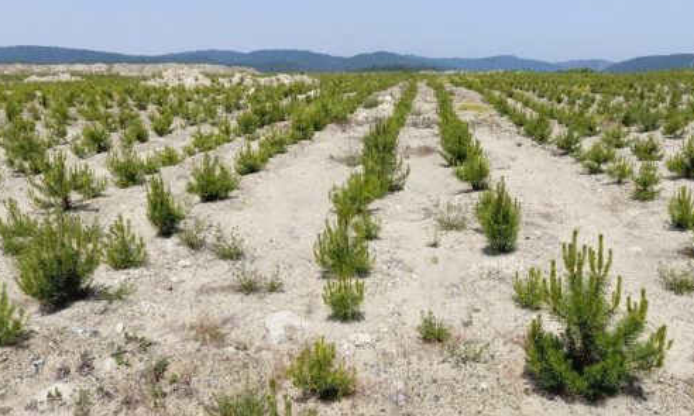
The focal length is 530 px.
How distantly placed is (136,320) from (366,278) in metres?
2.86

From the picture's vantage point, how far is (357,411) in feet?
15.0

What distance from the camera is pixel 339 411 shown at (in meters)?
4.56

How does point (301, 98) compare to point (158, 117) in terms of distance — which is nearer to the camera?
point (158, 117)

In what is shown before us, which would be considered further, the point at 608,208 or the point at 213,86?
the point at 213,86

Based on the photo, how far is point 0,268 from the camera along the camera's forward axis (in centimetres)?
755

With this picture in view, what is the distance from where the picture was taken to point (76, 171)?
1091 centimetres

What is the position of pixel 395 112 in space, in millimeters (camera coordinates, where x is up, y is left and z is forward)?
(3828, -1965, 20965)

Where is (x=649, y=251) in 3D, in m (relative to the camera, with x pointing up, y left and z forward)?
(-0.66, -4.56, 7.68)

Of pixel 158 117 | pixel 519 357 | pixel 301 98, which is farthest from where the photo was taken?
pixel 301 98

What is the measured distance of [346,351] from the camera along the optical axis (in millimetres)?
5447

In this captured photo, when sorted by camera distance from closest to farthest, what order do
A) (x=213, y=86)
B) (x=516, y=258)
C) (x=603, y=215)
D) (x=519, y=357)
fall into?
(x=519, y=357)
(x=516, y=258)
(x=603, y=215)
(x=213, y=86)

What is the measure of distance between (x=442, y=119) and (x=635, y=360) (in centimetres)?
1577

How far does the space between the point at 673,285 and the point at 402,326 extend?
352 centimetres

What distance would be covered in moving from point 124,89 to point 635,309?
2973cm

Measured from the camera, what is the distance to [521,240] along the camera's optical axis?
8.26m

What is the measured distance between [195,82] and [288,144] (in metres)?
25.6

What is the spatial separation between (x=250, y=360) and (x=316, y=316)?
1.08 metres

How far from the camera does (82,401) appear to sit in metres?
4.68

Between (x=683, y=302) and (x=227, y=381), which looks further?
(x=683, y=302)

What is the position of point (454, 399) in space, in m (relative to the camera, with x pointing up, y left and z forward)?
(-1.73, -0.97, 4.66)

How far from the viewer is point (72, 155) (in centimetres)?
1551

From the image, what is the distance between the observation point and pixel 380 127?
14215mm
